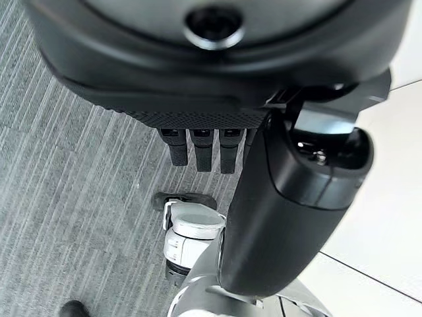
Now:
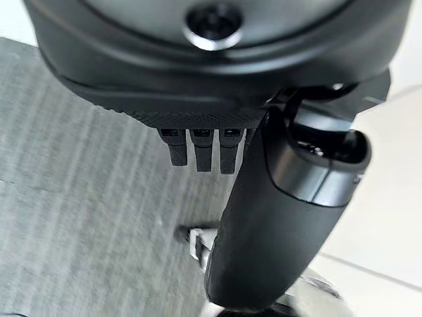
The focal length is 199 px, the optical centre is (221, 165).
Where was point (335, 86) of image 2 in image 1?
on the gripper
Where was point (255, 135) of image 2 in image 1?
on the gripper
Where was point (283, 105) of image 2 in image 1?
on the gripper
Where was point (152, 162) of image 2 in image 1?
hidden
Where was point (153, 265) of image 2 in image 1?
[125, 229]
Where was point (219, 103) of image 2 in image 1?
on the gripper
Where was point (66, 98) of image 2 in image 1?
hidden
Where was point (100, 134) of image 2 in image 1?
hidden
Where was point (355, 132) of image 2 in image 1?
on the gripper
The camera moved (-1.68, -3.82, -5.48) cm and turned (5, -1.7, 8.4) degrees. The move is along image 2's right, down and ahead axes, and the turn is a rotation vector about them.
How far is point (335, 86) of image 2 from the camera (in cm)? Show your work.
Match in image 1: it moves with the camera, so can't triangulate
Estimated depth ~ 5.9 cm
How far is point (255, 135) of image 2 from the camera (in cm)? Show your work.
Match in image 1: it moves with the camera, so can't triangulate
Estimated depth ~ 7.0 cm
